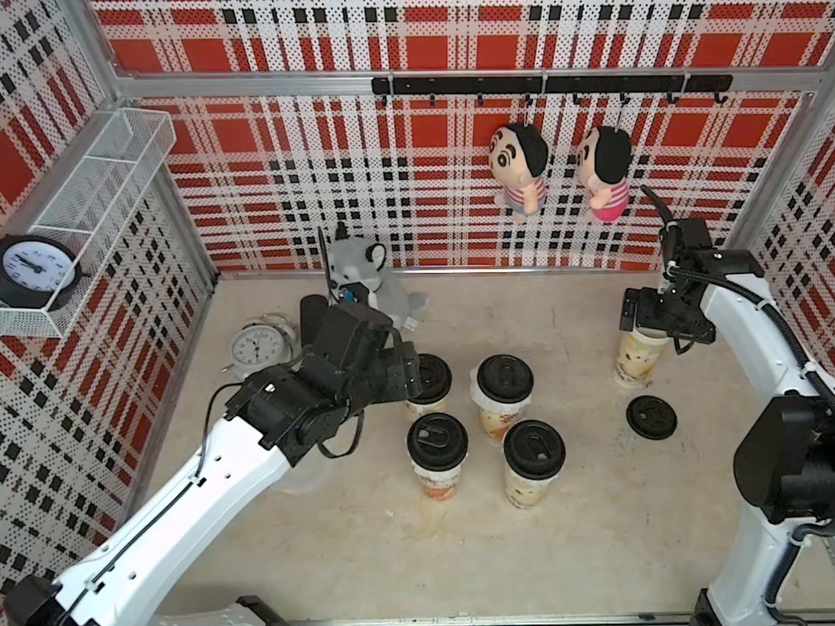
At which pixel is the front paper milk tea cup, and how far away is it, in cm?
(416, 410), 85.0 cm
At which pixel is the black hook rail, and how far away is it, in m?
(673, 86), 0.908 m
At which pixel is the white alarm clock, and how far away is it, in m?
(266, 341), 1.064 m
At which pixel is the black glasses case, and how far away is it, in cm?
(313, 311), 115.6 cm
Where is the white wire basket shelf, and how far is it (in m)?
(94, 204), 0.817 m
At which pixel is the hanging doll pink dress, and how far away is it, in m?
(605, 156), 0.935 m
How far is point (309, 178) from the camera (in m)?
1.10
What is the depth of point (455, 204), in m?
1.16
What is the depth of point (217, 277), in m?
1.27
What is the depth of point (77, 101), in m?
0.84
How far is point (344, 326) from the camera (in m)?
0.52
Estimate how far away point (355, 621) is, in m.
0.79
